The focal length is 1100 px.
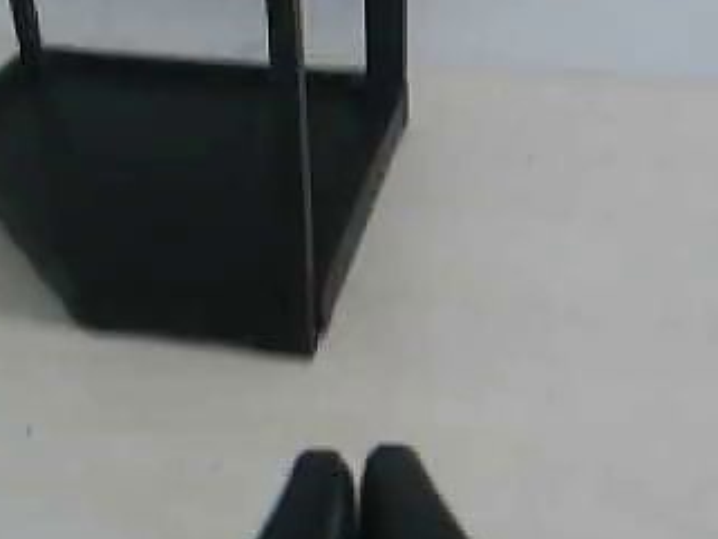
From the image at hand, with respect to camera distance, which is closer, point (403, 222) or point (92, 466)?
point (92, 466)

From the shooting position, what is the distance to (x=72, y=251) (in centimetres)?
50.0

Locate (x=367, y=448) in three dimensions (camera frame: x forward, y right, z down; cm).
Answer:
(41.2, 0.3, 6.6)

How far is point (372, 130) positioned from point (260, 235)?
11.1 centimetres

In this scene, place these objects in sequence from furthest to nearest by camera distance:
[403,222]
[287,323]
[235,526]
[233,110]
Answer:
[233,110] → [403,222] → [287,323] → [235,526]

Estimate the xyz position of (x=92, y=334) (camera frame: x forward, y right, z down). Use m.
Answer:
(0.475, -0.114, 0.028)

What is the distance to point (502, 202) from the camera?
56.3cm

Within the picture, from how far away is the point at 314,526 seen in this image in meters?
0.097

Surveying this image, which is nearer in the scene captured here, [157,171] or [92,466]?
[92,466]

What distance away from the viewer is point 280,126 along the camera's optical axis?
0.399m

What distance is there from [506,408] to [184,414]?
0.410ft

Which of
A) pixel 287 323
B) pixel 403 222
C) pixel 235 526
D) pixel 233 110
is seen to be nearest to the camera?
pixel 235 526

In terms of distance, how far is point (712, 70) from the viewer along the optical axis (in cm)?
64.1

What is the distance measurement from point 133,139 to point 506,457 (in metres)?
0.294

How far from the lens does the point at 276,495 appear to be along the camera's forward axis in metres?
0.394

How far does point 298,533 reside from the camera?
96 millimetres

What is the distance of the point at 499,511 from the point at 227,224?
0.202 metres

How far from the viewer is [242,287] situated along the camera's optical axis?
18.42 inches

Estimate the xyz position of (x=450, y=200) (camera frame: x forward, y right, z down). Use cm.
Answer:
(56.6, 4.7, -3.6)

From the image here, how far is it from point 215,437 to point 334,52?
0.337m

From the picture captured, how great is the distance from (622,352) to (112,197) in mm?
255

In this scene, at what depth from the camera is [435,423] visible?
0.423 meters

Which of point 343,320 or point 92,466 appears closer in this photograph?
point 92,466
